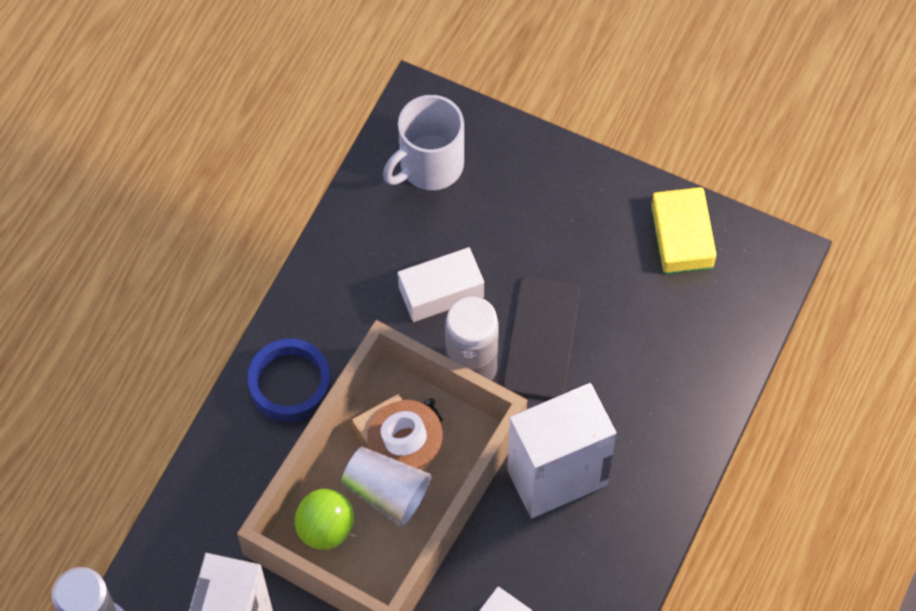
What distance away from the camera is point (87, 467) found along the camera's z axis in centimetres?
352.2

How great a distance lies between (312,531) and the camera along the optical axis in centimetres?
254.6

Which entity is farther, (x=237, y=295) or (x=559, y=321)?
(x=237, y=295)

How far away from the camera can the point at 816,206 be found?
12.156 ft

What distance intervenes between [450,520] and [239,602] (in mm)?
291

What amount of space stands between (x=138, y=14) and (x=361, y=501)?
1498 mm

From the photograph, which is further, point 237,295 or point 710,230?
point 237,295

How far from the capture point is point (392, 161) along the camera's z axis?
107.01 inches

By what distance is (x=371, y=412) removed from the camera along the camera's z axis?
8.645ft

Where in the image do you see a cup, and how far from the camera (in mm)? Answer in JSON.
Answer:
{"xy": [386, 484], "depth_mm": 2547}

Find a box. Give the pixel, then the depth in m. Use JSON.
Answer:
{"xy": [440, 284], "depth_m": 2.691}

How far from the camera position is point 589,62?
3821 millimetres

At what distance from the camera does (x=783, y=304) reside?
272.6 cm

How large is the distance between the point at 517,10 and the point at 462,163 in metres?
1.126

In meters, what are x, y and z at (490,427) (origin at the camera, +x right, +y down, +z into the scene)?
(0.038, 0.142, 2.659)

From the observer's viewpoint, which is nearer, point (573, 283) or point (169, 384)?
point (573, 283)

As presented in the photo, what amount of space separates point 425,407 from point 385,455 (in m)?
0.074

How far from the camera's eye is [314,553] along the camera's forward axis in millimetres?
2595

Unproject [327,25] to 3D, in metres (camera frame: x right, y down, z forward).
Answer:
(-0.220, -0.473, 3.853)
